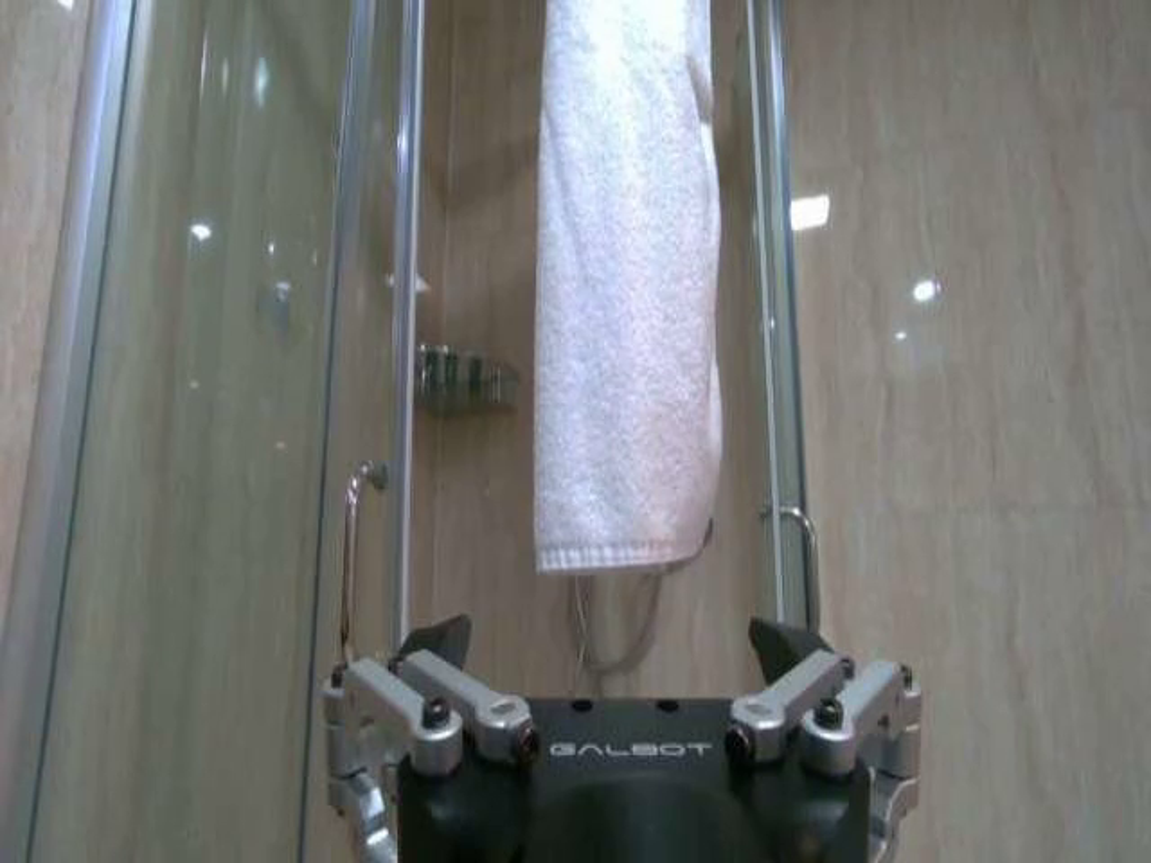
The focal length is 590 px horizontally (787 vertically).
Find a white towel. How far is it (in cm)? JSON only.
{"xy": [630, 418], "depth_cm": 47.3}
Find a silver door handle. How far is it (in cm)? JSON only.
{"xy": [369, 471], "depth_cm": 54.9}
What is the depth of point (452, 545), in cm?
140.7
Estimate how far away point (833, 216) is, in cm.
123.5
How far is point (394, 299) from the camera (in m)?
0.59
